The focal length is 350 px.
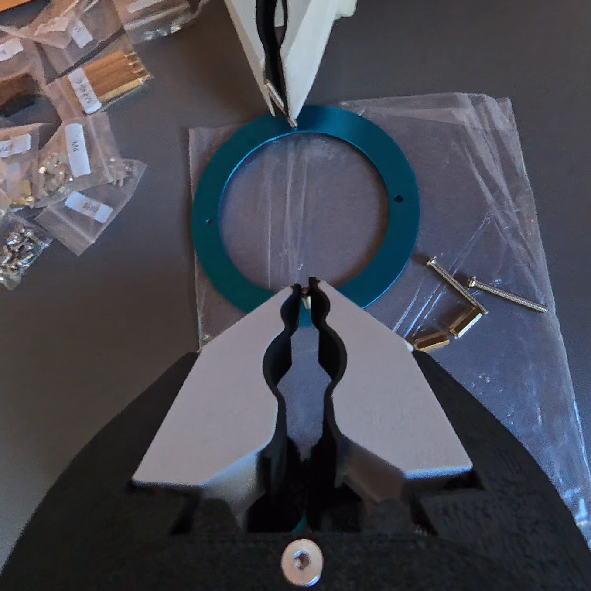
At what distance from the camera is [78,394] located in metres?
0.19

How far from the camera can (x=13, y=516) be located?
18.4 centimetres

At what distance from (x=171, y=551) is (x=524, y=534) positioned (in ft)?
0.18

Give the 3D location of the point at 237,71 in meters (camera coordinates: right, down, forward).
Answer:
(-0.032, -0.129, 0.214)

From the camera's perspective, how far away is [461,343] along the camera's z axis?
163 mm

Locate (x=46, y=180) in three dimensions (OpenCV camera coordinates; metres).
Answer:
(-0.142, -0.065, 0.213)

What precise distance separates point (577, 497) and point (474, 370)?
0.221ft

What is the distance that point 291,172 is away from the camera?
0.642 ft

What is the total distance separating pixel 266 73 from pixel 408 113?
7.6 centimetres

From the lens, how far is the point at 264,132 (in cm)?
20.0

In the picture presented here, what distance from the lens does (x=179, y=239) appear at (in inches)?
7.85

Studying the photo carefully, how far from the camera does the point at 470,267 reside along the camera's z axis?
6.67 inches

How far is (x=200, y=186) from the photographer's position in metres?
0.20

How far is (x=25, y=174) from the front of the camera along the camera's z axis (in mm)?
215

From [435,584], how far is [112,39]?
0.30 metres

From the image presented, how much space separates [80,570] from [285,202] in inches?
6.70

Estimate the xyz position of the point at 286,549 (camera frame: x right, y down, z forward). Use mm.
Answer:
(-1, 37, 49)
